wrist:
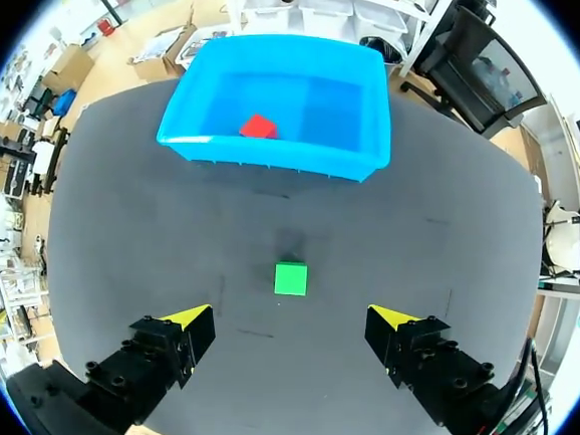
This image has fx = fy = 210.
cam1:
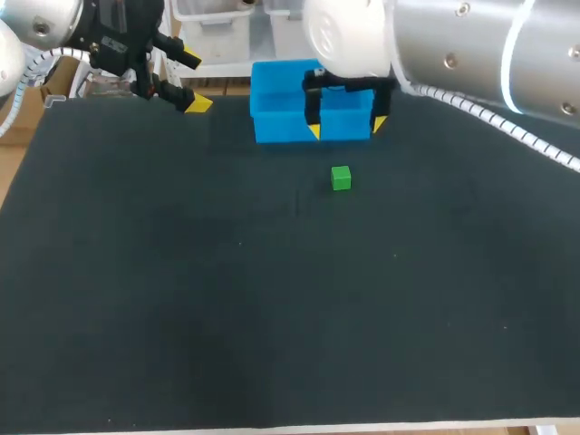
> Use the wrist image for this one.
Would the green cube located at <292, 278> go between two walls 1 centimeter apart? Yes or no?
No
